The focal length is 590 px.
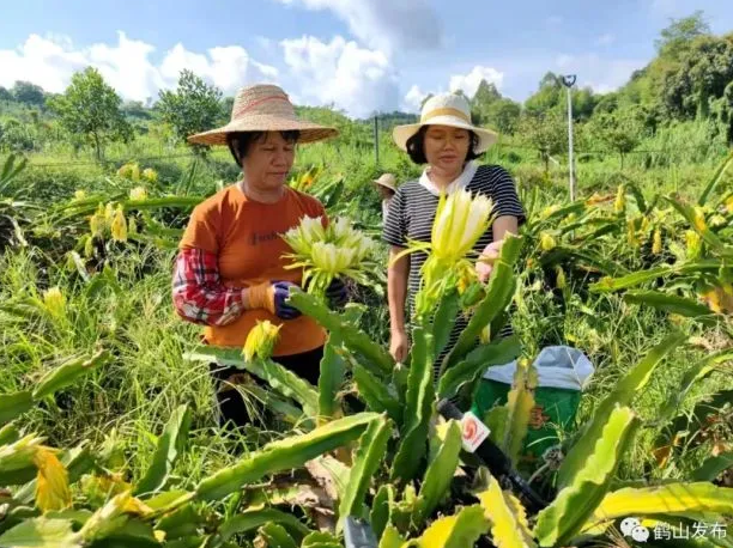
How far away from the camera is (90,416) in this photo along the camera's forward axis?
1805mm

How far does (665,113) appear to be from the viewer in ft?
74.6

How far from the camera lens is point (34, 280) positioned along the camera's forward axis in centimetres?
268

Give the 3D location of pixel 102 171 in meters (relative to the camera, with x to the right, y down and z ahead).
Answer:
(-2.92, -1.13, 6.55)

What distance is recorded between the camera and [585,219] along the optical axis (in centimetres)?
323

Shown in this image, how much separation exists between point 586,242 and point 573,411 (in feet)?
6.55

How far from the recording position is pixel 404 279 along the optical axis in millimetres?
1844

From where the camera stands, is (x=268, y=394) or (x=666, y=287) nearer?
(x=268, y=394)

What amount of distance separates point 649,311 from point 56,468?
2.64m

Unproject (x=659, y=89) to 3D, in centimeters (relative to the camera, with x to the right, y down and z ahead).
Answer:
(1207, -763, 2431)

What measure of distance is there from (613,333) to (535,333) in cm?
36

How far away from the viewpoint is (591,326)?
2.77 metres

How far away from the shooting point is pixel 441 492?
1016 millimetres

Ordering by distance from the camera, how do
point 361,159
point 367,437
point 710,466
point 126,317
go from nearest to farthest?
point 367,437, point 710,466, point 126,317, point 361,159

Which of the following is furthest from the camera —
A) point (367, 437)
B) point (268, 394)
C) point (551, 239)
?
point (551, 239)

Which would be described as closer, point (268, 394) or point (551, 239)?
point (268, 394)

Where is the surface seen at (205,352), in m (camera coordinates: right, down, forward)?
(-0.41, 0.20, 1.52)

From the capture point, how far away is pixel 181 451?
1.24 metres

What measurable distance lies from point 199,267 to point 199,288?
0.18ft

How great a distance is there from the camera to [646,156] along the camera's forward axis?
14.0 metres

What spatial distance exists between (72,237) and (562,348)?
279 cm

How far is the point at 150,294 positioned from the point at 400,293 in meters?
1.30
